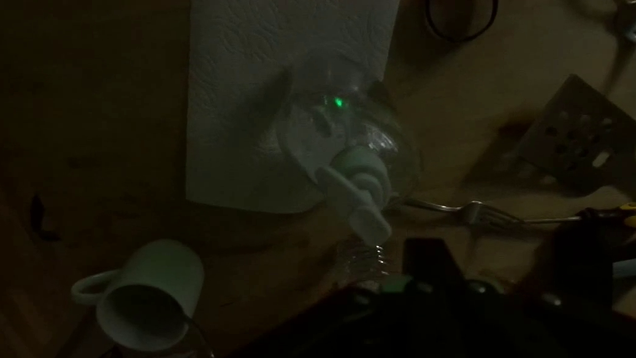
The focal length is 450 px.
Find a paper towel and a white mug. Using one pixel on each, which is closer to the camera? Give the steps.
Paper towel: at (251, 34), depth ≈ 39.1 cm
White mug: at (148, 299), depth ≈ 45.6 cm
Comparison: 39.1 < 45.6
Answer: paper towel
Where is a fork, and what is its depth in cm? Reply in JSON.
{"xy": [477, 214], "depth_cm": 49.3}
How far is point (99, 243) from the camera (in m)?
0.481
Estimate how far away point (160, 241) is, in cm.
47.3
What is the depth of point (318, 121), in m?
0.259
